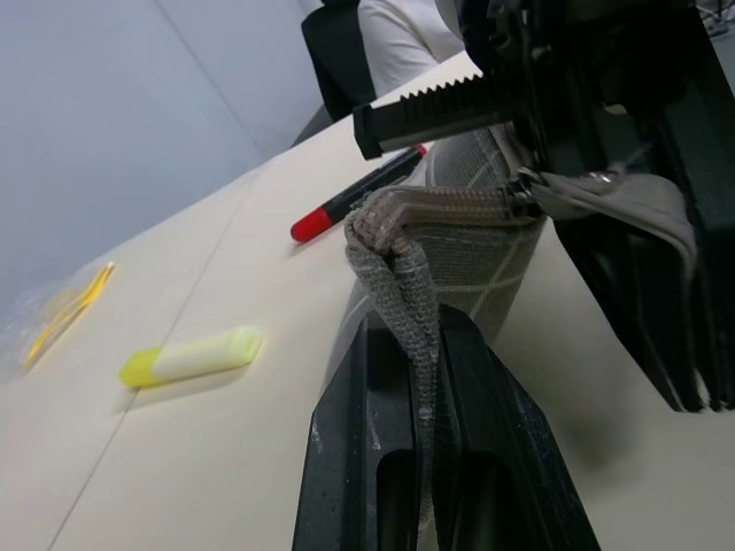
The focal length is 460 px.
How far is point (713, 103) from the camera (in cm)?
8.1
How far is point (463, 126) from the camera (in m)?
0.123
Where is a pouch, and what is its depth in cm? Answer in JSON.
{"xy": [488, 246], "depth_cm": 9.6}
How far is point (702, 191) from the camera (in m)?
0.075
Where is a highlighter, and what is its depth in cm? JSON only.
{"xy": [190, 357], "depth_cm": 31.3}
